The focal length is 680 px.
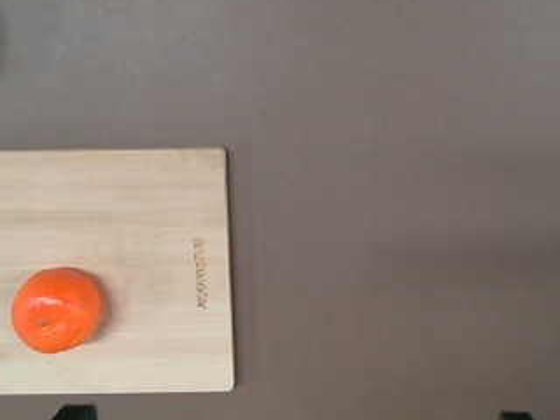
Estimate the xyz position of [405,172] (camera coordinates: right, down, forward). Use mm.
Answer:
(119, -36, 635)

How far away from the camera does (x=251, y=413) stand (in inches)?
27.22

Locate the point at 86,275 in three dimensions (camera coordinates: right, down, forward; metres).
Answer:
(-0.182, 0.062, 0.663)

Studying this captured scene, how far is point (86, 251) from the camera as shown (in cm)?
65.9

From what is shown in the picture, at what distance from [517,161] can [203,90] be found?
30.2cm

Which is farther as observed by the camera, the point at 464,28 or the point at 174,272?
the point at 174,272

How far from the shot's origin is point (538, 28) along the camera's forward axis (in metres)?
0.603

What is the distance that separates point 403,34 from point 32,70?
341 millimetres

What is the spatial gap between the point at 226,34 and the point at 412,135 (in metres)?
0.195

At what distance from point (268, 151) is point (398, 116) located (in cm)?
12.5

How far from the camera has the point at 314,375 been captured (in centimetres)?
68.0

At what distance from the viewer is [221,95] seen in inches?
24.85

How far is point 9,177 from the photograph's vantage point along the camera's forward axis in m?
0.649

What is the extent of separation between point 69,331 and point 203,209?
160 mm

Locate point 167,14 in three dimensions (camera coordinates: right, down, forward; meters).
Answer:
(-0.101, -0.177, 0.620)

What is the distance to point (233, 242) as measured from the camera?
65.8cm

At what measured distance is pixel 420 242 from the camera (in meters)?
0.648

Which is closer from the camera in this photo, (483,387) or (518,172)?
(518,172)

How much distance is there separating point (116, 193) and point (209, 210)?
8.7 cm

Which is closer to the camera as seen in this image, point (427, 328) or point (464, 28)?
point (464, 28)

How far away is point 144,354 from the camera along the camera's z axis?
0.676 m
